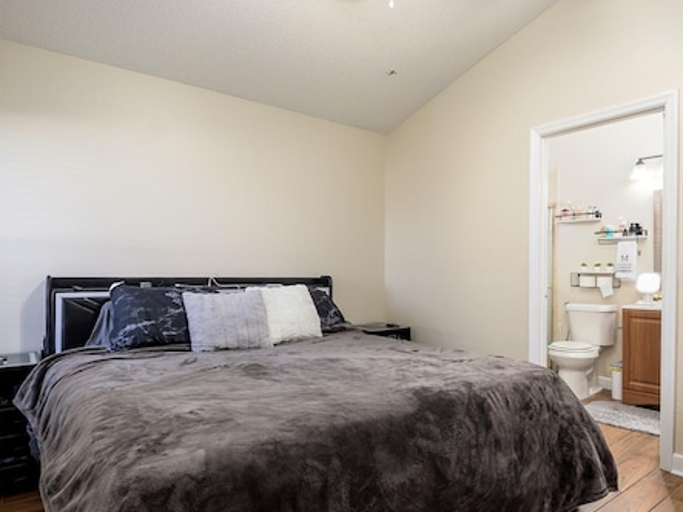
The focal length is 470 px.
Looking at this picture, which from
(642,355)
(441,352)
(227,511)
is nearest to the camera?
(227,511)

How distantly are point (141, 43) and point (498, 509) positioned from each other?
3.20 meters

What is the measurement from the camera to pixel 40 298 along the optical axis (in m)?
2.87

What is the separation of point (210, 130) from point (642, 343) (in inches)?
149

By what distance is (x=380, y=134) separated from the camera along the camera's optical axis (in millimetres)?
4555

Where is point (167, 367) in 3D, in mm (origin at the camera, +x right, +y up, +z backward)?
(-794, -513, -2151)

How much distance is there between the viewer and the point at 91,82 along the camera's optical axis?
3.09 m

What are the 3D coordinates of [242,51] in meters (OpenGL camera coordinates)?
(-0.66, 1.38, -3.20)

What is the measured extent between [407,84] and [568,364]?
8.88ft

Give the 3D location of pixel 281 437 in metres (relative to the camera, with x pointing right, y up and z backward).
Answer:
(-0.16, -0.50, -1.28)

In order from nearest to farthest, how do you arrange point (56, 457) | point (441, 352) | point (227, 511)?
point (227, 511) < point (56, 457) < point (441, 352)

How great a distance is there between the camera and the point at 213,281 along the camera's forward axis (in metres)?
3.46

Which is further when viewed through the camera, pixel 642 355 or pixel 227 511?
pixel 642 355

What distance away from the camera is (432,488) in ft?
4.89

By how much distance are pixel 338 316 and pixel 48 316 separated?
185cm

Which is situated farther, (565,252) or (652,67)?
(565,252)

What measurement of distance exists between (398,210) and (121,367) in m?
2.92

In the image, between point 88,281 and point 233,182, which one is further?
point 233,182

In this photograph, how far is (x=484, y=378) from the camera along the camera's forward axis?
1.88 m

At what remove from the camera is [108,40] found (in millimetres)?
2934

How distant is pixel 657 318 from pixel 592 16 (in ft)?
7.57

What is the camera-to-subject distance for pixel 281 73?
3467 mm

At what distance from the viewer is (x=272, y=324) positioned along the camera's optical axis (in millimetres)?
2909
